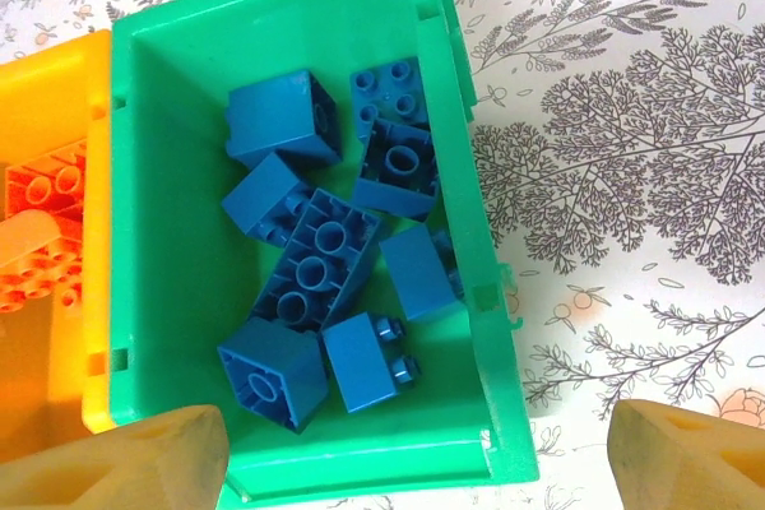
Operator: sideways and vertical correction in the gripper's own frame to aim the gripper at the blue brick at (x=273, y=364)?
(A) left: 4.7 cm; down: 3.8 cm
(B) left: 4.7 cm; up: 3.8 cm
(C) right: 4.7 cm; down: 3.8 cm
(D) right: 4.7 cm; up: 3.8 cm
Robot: (A)
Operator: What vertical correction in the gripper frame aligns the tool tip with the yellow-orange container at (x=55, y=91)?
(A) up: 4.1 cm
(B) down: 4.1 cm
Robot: (A)
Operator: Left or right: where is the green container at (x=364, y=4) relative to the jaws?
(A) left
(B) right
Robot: (A)
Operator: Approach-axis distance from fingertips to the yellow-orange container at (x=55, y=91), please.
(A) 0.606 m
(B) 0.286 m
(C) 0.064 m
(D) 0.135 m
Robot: (D)
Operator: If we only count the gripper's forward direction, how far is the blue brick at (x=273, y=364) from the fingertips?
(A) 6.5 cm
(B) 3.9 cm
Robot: (A)
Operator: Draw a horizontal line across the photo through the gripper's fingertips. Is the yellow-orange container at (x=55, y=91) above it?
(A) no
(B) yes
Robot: (B)
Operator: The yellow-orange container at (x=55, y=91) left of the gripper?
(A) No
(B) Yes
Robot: (B)
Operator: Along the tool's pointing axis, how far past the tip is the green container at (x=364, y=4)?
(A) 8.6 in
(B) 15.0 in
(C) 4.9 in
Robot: (C)
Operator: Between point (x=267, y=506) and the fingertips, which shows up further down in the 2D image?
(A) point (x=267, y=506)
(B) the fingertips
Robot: (A)
